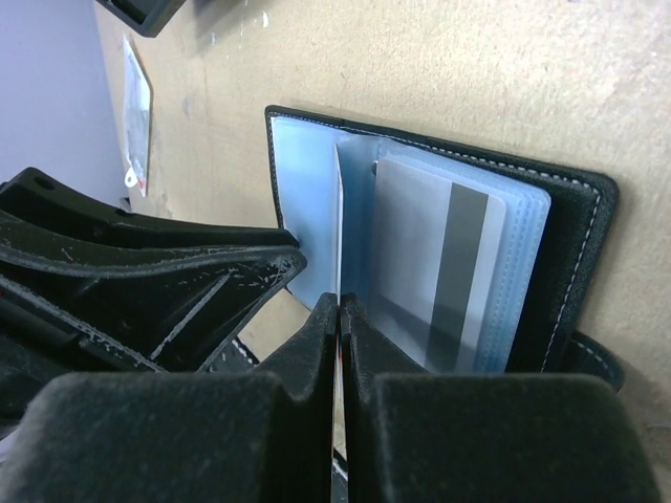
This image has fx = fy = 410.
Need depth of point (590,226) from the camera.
about 3.8 inches
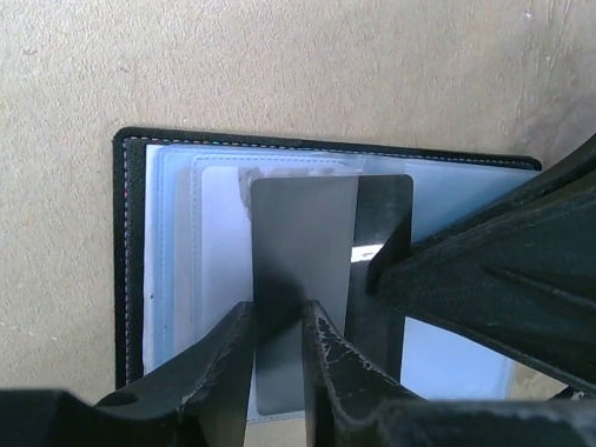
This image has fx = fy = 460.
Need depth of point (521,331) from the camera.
about 5.4 inches
